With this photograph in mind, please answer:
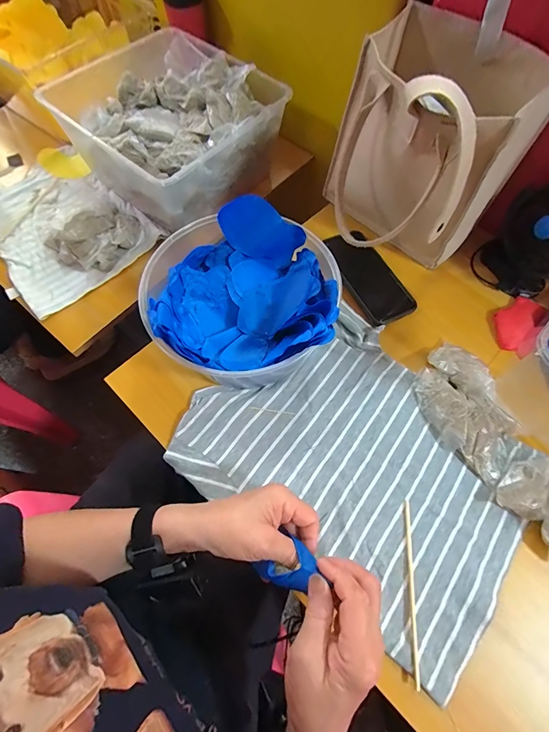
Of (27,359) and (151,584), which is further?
(27,359)

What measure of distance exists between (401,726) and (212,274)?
3.241 ft

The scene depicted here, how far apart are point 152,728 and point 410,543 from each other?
280 mm

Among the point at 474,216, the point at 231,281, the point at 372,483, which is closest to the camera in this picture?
the point at 372,483

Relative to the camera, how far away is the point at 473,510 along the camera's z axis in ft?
1.299

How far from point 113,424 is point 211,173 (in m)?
0.783

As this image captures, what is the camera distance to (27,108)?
77.8 centimetres

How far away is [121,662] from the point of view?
0.808ft

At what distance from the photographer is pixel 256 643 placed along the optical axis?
0.392m

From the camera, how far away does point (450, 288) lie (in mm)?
528

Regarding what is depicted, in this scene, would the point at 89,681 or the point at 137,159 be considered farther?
the point at 137,159

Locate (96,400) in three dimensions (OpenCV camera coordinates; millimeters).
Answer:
(-521, 100, 1011)

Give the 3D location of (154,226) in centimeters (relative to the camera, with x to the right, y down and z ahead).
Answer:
(-21.2, -24.6, 60.9)

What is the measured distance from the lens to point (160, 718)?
237 mm

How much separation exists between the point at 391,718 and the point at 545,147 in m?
1.080

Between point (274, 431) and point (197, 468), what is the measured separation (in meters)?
0.101

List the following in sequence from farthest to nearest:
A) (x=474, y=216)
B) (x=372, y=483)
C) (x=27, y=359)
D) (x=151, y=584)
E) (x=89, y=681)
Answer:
1. (x=27, y=359)
2. (x=474, y=216)
3. (x=372, y=483)
4. (x=151, y=584)
5. (x=89, y=681)

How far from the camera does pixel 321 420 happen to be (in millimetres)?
434

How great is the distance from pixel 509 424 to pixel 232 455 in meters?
0.341

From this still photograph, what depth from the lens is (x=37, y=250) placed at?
0.600 metres

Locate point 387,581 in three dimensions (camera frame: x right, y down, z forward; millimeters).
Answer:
(119, 228, 365)

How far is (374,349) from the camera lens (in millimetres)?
469

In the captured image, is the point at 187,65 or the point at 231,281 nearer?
the point at 231,281
